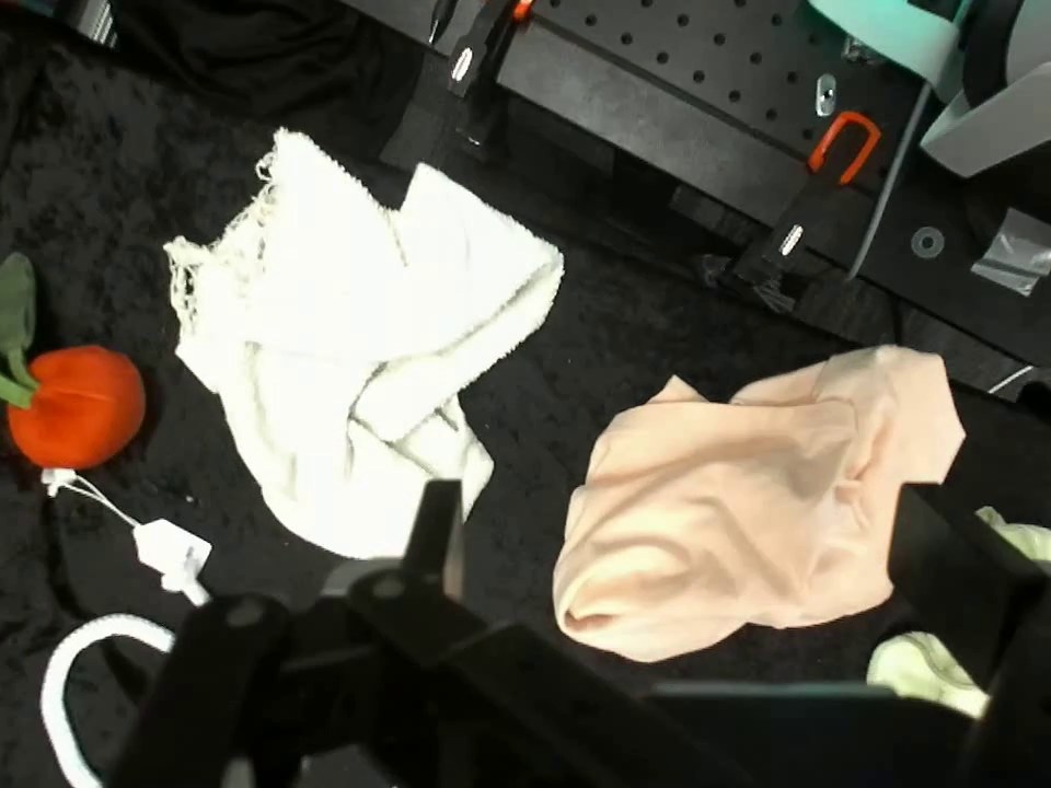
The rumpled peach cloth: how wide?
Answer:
0.139 m
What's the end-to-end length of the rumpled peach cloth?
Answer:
0.253 m
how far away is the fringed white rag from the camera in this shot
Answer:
0.500 m
